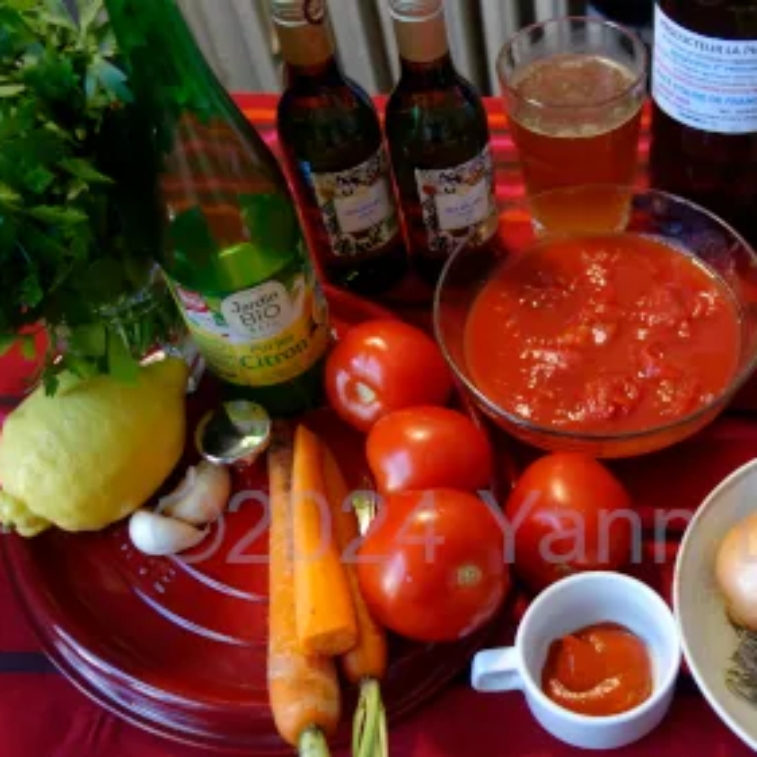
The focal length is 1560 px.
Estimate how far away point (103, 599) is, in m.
0.795
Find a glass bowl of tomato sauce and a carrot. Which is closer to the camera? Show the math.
Glass bowl of tomato sauce: at (604, 319), depth ≈ 88.1 cm
Carrot: at (286, 653), depth ≈ 74.4 cm
Compare the depths: 74.4 < 88.1
Closer to the camera: carrot
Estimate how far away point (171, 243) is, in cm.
81.9
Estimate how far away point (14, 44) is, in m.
0.747
